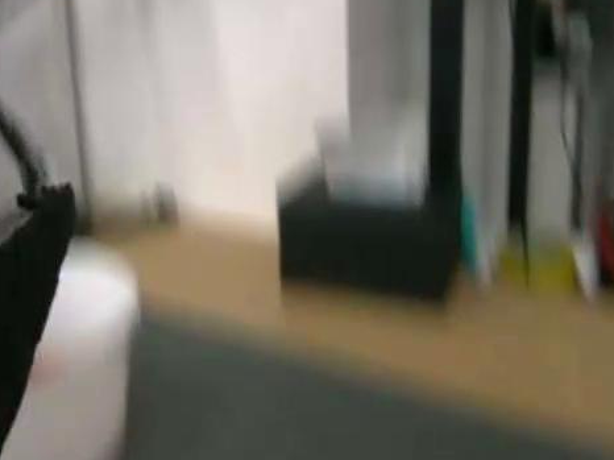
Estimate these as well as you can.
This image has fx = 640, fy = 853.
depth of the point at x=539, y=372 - 57.4 centimetres
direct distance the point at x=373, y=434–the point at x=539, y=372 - 16.7 centimetres
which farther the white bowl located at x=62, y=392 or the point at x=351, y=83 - The point at x=351, y=83
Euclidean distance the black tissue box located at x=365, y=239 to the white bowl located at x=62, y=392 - 35.4 centimetres
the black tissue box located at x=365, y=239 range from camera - 69.0 centimetres
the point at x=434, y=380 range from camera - 57.5 centimetres
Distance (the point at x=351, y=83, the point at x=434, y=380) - 33.7 centimetres
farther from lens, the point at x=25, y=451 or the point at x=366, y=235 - The point at x=366, y=235
